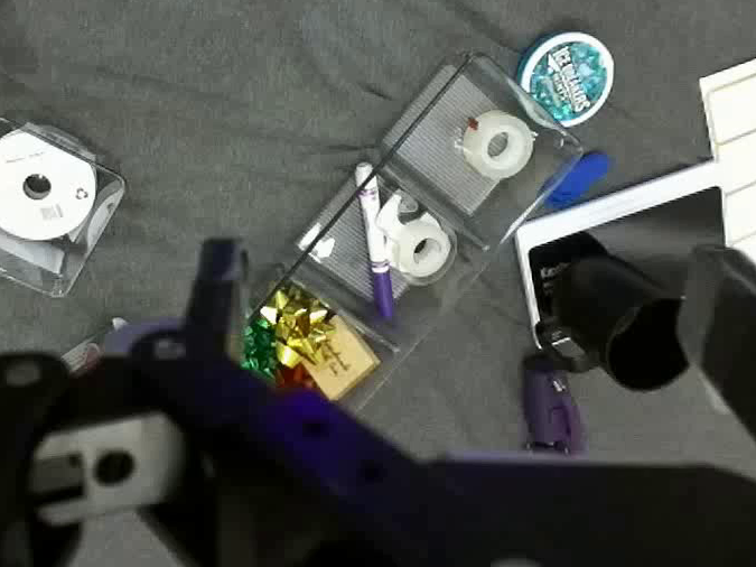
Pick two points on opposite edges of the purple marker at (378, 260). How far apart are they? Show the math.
Real span ≈ 13.6 cm
Edges: (363, 162), (388, 320)
Span in pixels = sqrt((388 - 363)^2 + (320 - 162)^2) = 160 px
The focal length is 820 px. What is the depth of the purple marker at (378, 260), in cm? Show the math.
Depth = focal length * real span / span in pixels = 820 * 13.6 / 160 = 69.7 cm
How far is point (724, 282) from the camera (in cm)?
14.7
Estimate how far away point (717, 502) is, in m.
0.090
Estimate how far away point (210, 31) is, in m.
0.610
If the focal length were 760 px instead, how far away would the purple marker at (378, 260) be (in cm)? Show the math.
Depth = focal length * real span / span in pixels = 760 * 13.6 / 160 = 64.6 cm
